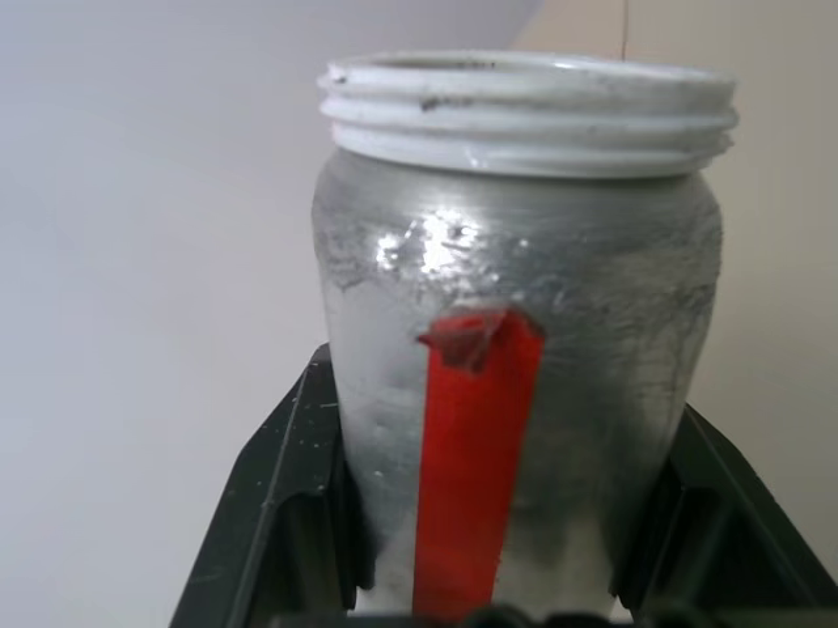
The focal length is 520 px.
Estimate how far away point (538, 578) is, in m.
0.063
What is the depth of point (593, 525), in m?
0.061
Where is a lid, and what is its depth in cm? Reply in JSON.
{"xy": [414, 123], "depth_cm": 5.3}
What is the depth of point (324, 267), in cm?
6.0
